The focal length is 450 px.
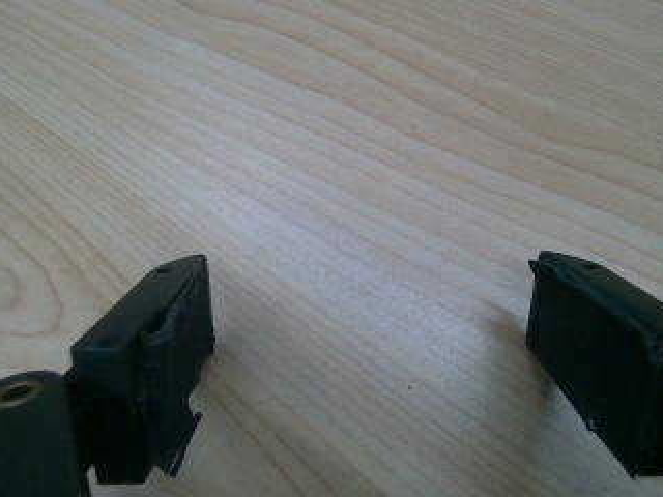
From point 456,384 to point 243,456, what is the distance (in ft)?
0.167

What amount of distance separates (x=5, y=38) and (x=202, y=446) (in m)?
0.163

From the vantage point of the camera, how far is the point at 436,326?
0.112 m

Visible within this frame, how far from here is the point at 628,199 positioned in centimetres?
12.9

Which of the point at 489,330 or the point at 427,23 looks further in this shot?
the point at 427,23

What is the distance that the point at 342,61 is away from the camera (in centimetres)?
15.8

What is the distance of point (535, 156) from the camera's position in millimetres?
137

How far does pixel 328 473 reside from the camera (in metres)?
0.097

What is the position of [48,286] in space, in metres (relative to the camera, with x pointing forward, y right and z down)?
(0.116, -0.073, 0.010)

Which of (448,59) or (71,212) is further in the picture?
(448,59)

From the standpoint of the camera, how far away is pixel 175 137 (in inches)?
5.55

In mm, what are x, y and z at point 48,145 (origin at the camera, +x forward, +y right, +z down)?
(138, -87, -32)

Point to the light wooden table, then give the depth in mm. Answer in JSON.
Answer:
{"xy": [361, 135], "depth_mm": 142}

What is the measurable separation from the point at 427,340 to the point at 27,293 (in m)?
0.102

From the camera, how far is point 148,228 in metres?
0.125

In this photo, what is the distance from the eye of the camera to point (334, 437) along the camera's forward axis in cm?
10.0

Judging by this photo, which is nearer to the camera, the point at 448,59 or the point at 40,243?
the point at 40,243

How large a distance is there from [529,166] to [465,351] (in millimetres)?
62
